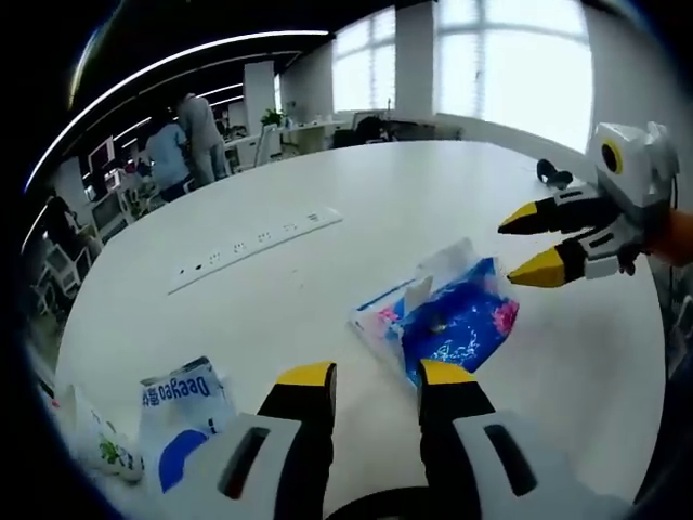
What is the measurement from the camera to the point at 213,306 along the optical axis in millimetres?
216

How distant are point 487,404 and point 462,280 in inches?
5.38

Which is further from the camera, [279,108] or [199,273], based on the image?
[279,108]

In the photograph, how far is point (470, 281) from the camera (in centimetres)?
19.5

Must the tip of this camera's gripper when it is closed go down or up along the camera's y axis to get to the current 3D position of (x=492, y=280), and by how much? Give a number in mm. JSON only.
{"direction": "up", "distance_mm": 38}

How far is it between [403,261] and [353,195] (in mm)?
221

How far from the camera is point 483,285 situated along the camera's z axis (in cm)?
20.0

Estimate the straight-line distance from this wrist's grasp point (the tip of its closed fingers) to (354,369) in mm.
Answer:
52

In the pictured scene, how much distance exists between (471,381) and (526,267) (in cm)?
11.3

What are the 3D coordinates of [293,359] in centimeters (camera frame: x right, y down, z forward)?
(-6.1, 7.6, 17.2)

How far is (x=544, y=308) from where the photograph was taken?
0.654 ft

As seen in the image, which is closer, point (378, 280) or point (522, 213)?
point (522, 213)

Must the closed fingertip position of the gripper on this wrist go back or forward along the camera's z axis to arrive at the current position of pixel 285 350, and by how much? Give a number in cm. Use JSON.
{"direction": "forward", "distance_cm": 5.4}

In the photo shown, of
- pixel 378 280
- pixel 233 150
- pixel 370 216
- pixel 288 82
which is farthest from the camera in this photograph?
pixel 288 82

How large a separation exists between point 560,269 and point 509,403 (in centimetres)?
10.9

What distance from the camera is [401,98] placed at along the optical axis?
2.273 meters

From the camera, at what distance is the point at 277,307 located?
217 mm

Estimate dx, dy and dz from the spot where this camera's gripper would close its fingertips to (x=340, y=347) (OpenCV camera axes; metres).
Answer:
(-0.020, 0.016, 0.058)

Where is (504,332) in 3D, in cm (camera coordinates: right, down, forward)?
(12.3, 5.9, 17.6)

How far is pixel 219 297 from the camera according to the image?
226mm

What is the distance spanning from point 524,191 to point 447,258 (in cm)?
51.8

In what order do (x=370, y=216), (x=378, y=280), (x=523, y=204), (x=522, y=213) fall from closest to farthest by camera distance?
(x=522, y=213) < (x=378, y=280) < (x=370, y=216) < (x=523, y=204)

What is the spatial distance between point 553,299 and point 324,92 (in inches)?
191.68

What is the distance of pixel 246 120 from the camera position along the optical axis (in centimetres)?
392.0

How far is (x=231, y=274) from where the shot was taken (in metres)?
0.257

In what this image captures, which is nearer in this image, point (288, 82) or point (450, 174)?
point (450, 174)

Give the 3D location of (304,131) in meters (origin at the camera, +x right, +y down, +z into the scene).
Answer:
(-0.923, -1.975, 2.833)
